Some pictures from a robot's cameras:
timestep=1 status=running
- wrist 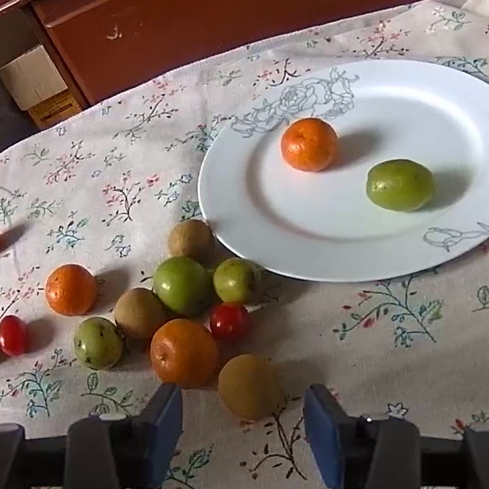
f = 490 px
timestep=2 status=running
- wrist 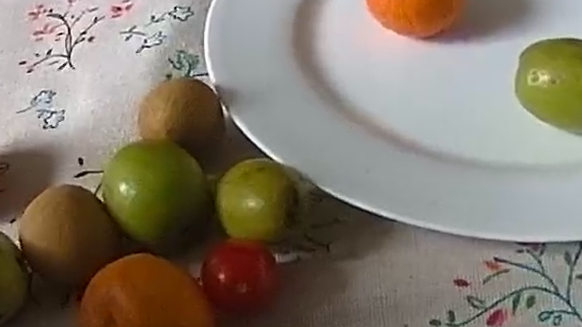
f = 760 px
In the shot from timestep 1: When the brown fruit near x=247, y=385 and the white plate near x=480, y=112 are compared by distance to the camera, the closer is the brown fruit.
